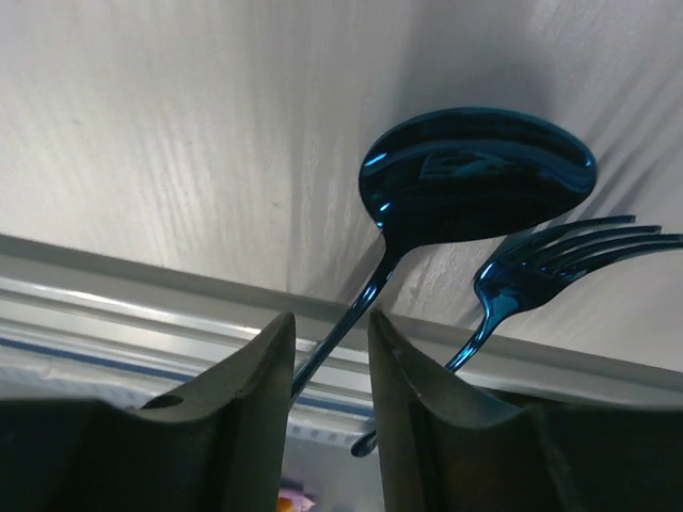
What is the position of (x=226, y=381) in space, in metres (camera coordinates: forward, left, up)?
(0.084, 0.023, -0.025)

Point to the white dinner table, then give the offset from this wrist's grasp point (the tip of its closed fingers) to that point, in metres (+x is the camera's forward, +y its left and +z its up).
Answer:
(160,128), offset (-0.057, 0.037, 0.049)

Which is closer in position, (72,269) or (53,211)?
(53,211)

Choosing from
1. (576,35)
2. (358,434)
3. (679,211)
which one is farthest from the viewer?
(358,434)

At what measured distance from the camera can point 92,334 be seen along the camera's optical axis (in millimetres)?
190

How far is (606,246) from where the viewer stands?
9.8 centimetres

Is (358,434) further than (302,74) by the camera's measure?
Yes

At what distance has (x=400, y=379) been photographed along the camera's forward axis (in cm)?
8.6

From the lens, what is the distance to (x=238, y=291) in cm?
14.8

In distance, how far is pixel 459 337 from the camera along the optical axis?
5.79 inches

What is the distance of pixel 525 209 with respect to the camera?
8.5 centimetres

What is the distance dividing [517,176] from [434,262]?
0.040 meters

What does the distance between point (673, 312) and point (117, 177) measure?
0.513 feet

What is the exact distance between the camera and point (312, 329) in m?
0.158

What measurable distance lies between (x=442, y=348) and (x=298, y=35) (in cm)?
11.6

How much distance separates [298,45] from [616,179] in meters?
0.068

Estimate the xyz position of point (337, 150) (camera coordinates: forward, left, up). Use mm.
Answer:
(90, 1, 23)

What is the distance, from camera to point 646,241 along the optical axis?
96 mm

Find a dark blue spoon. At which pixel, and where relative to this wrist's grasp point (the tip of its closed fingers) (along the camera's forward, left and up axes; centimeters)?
(475, 176), offset (-6.7, -3.0, 3.6)

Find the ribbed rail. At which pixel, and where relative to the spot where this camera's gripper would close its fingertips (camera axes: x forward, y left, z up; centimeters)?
[128,309], offset (1.7, 8.1, 0.0)
